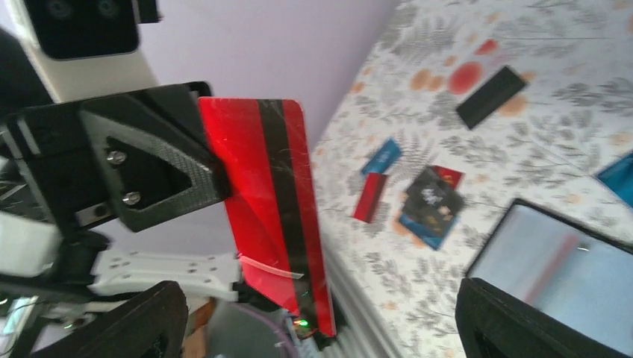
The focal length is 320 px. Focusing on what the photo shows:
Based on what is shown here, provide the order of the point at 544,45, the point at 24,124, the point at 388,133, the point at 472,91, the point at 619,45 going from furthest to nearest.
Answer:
the point at 388,133
the point at 472,91
the point at 544,45
the point at 619,45
the point at 24,124

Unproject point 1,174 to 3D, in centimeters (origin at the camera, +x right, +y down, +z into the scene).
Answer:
(-23.6, -0.6, 23.7)

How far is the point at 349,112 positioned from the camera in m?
0.695

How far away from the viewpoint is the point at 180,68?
2.028ft

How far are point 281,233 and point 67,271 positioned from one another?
46.5 centimetres

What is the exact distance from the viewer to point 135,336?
0.072 m

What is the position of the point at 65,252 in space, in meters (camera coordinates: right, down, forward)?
(-0.351, 0.098, 0.441)

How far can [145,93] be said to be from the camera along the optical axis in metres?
0.156

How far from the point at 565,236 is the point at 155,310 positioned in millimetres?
345

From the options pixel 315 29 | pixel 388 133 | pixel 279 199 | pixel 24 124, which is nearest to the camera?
pixel 279 199

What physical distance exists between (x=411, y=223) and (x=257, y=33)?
1.575 ft

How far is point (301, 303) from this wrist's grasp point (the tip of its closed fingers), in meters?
0.031

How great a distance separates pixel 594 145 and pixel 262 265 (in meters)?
0.350

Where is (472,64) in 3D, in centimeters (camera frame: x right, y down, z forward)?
(22.7, -17.2, 46.7)

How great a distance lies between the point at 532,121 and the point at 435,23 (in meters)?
0.298

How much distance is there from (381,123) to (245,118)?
1.705 feet

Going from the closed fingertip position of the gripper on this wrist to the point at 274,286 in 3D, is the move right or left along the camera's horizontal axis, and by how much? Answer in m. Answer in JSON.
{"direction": "left", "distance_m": 0.020}

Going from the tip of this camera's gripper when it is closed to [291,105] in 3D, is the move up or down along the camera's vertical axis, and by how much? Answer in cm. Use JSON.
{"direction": "up", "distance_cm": 5.4}

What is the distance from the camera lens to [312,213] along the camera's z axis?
9.7cm

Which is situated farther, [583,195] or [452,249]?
[452,249]

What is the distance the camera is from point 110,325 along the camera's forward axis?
66 millimetres

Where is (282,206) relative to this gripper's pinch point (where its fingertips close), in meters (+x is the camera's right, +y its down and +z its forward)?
(-0.013, -0.026, 0.010)

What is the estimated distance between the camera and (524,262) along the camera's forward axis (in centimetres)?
31.1

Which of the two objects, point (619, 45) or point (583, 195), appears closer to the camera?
point (583, 195)

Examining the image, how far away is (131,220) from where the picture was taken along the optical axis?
0.519 feet

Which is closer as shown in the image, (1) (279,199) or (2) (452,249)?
(1) (279,199)

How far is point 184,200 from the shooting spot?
0.135 meters
